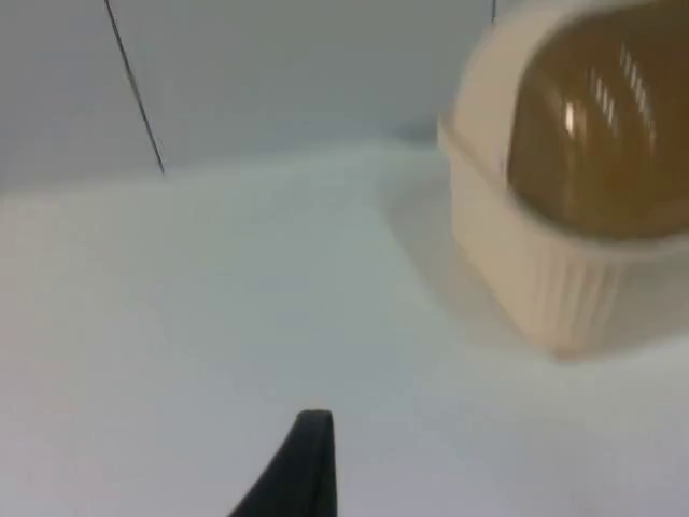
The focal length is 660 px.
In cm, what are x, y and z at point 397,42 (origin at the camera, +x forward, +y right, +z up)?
(73.7, 5.4, 25.3)

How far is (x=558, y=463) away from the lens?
43.9cm

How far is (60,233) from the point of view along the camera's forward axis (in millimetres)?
665

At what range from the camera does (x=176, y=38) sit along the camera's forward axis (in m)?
0.69

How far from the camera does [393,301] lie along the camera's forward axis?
0.56 meters

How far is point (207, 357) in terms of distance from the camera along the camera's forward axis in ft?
1.73

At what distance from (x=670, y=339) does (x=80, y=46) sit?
0.61m

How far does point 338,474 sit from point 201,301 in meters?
0.21

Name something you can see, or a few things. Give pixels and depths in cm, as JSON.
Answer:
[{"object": "box", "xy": [549, 280], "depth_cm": 47.3}, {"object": "lid", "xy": [603, 141], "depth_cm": 43.5}]

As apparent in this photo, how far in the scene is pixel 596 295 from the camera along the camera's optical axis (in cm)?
46.1

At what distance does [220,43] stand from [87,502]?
0.47 m

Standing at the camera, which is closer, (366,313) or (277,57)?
(366,313)

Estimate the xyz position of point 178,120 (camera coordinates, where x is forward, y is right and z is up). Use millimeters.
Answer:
(754, -194, 171)

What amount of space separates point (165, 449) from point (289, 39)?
0.45 meters

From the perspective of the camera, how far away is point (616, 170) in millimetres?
434

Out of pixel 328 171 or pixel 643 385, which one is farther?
pixel 328 171

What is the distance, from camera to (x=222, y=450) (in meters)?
0.46

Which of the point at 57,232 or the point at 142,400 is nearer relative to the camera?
the point at 142,400
